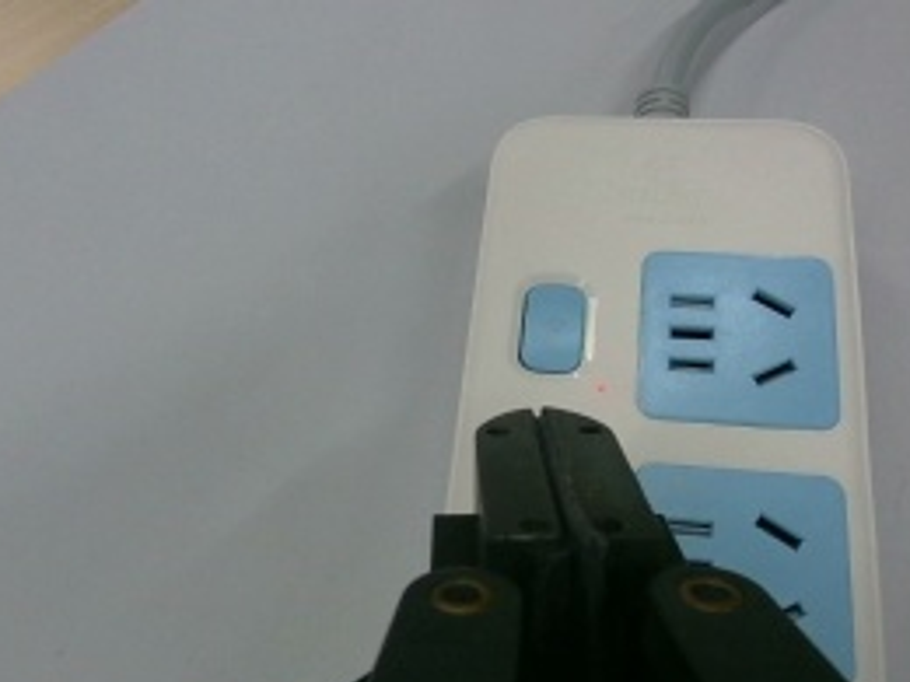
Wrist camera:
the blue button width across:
1.1 centimetres
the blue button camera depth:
14.2 centimetres
